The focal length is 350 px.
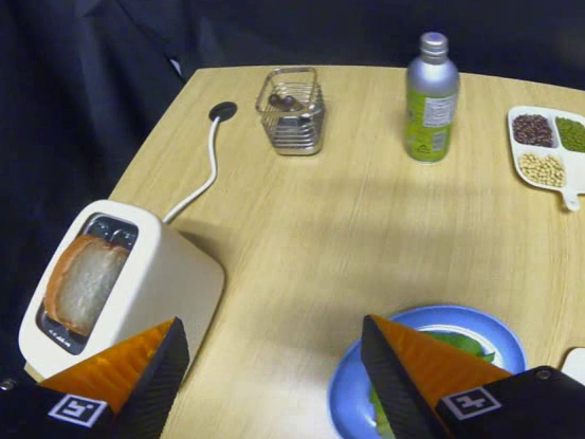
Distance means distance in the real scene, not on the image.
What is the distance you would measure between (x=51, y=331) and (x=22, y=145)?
2.071 feet

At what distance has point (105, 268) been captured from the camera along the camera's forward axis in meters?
0.276

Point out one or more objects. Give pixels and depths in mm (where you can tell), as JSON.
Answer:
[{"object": "metal bottle", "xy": [432, 99], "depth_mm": 342}, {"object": "leafy greens", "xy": [464, 345]}, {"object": "cream toaster", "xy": [136, 287], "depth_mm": 264}, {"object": "white cord", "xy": [212, 153]}, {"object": "counter", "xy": [326, 254], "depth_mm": 417}, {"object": "blue plate", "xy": [354, 403], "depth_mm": 303}]

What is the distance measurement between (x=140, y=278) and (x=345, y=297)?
0.733 feet

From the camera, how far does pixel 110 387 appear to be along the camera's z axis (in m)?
0.083

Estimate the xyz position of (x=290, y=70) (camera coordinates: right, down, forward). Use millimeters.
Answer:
(-1, -250, 466)

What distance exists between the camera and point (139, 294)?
26.5cm

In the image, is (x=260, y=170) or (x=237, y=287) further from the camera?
(x=260, y=170)

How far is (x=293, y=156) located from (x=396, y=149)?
0.501 feet

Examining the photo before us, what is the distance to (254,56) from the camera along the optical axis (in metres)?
0.823

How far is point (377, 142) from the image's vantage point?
0.487 meters

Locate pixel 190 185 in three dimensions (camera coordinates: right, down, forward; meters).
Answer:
(-0.159, -0.059, 0.525)

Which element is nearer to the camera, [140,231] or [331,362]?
[140,231]

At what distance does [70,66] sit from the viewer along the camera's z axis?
689 millimetres

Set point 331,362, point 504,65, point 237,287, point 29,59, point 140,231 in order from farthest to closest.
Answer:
1. point 29,59
2. point 504,65
3. point 237,287
4. point 331,362
5. point 140,231

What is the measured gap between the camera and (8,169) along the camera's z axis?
0.589m

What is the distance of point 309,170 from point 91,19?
75.4cm

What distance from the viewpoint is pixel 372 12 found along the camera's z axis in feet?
1.734
